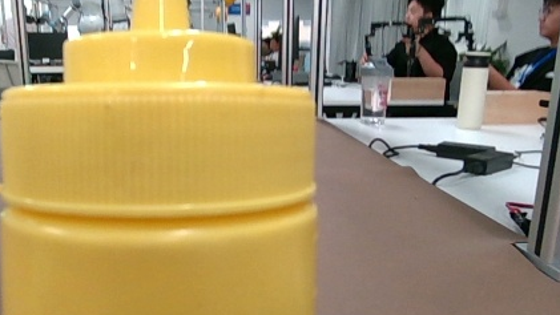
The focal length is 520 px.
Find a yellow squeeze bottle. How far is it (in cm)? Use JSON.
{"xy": [160, 213], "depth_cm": 7.8}
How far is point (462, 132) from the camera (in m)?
1.430
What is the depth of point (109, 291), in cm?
7.8
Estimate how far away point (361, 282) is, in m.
0.503
